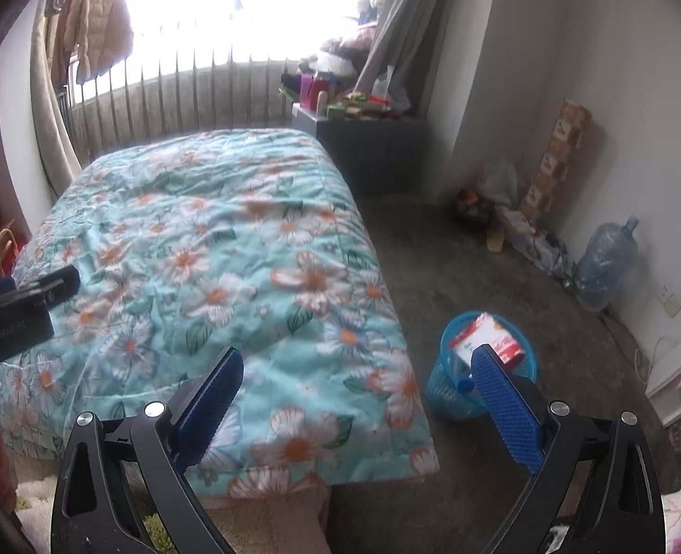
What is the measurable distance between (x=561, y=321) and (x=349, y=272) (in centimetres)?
119.8

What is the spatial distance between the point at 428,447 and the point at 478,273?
1.040 meters

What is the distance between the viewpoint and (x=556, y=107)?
104.9 centimetres

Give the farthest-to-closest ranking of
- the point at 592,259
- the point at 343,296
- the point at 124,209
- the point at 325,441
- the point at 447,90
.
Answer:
the point at 447,90
the point at 592,259
the point at 124,209
the point at 343,296
the point at 325,441

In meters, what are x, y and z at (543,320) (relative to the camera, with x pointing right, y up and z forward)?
(0.851, -0.187, 0.970)

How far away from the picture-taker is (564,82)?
91.8 centimetres

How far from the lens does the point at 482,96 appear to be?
1049 millimetres

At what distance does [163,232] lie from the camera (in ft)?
1.087

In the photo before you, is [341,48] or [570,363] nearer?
[570,363]

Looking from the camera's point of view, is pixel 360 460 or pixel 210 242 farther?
pixel 210 242

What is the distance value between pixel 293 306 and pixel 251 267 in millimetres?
73

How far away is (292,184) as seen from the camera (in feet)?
1.364

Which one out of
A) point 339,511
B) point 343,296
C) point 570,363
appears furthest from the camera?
point 570,363

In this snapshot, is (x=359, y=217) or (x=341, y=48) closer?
(x=359, y=217)

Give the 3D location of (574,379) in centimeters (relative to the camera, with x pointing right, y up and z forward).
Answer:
(90.0, -40.7, 77.1)

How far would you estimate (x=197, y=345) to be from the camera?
0.237 metres

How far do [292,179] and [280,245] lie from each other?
0.150 metres

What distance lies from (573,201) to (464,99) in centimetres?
86.4

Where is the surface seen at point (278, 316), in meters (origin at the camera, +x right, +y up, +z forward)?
(-0.059, -0.038, 0.264)

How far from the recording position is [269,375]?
9.00 inches

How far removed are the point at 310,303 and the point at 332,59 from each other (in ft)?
5.249

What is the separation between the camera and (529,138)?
1.324 m

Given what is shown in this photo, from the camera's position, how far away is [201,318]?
0.254 meters
